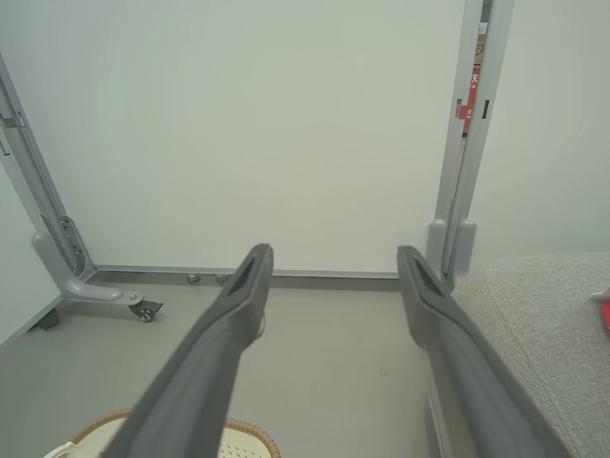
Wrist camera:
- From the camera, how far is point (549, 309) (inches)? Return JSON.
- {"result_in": 12.0}
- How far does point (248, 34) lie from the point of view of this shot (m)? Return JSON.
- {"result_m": 0.596}
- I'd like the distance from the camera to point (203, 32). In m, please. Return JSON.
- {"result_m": 0.607}
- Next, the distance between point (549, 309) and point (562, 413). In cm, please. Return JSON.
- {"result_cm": 11.0}
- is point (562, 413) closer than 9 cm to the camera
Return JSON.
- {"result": false}
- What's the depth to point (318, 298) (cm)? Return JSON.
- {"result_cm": 85.1}
